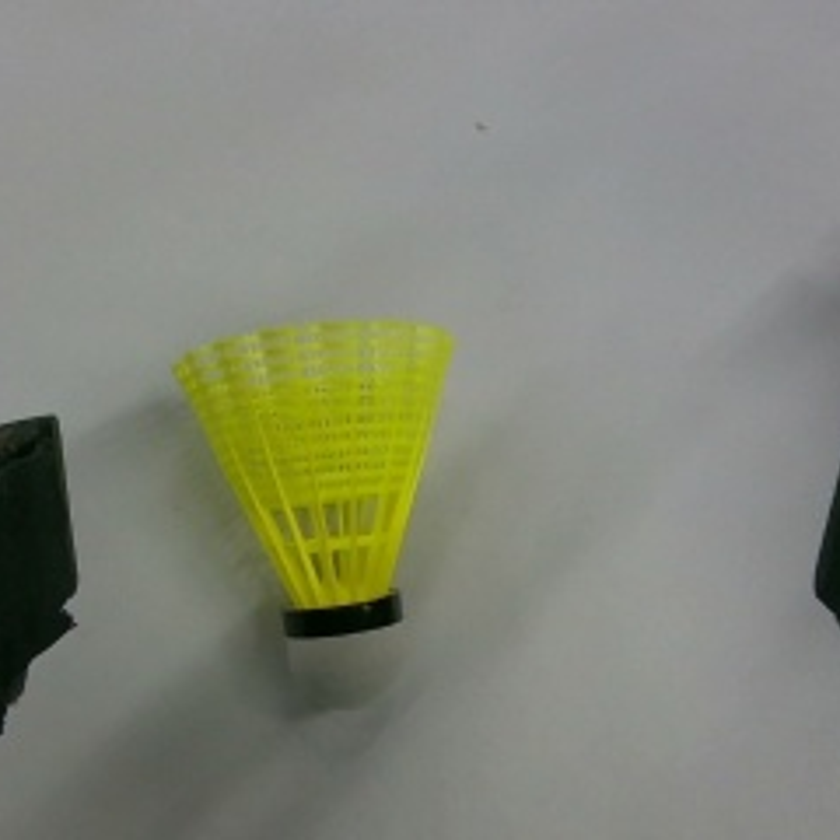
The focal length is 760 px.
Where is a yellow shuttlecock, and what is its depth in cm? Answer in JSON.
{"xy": [327, 474], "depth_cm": 15.7}
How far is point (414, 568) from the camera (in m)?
0.19
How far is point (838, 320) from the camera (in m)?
0.25
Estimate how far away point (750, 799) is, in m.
0.18
